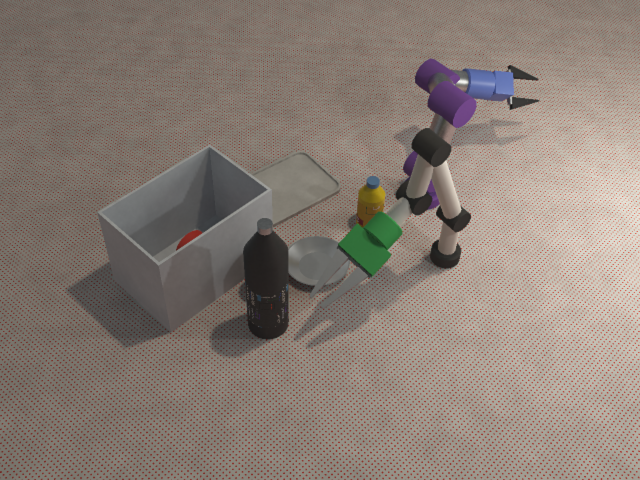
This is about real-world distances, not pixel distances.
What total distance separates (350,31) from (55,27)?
0.90 metres

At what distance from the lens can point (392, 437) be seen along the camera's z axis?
1.59 m

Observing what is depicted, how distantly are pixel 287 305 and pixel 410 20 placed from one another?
4.070ft

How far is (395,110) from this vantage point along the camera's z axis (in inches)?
89.24

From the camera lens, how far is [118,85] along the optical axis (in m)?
2.31

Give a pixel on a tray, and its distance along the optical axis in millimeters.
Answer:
(296, 184), 2056 millimeters

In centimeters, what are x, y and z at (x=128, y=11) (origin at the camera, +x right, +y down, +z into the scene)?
(-59.7, -71.2, 256.1)

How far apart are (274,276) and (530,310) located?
23.60 inches

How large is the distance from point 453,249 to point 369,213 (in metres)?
0.21

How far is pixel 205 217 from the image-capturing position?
1.95 meters

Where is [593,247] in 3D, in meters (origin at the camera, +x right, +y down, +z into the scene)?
(0.646, 0.018, 1.942)

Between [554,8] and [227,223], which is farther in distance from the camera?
[554,8]

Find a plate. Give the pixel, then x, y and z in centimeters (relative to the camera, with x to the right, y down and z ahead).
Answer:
[313,259], at (-1.5, 4.5, 189.0)

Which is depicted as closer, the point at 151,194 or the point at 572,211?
the point at 151,194

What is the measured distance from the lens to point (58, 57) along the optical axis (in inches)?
94.16

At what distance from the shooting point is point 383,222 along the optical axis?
5.457ft

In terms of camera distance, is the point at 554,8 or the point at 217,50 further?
the point at 554,8

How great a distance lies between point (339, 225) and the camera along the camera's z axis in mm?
1969

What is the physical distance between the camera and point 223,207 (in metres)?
1.93
